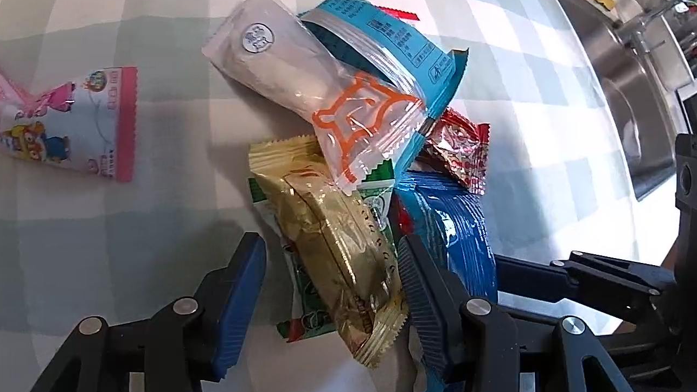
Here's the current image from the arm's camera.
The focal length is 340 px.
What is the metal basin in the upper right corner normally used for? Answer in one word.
Washing
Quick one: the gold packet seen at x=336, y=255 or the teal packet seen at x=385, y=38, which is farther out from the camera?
teal packet
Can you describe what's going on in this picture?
A black gripper is positioned over a small pile of wrapped snacks in gold, blue, red, green and clear packaging. Another pink and white packet lies apart on the left. They are on a checked tablecloth, with a metal sink in the upper right.
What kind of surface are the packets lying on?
A checked tablecloth
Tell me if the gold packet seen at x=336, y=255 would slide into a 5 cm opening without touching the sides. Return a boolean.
true
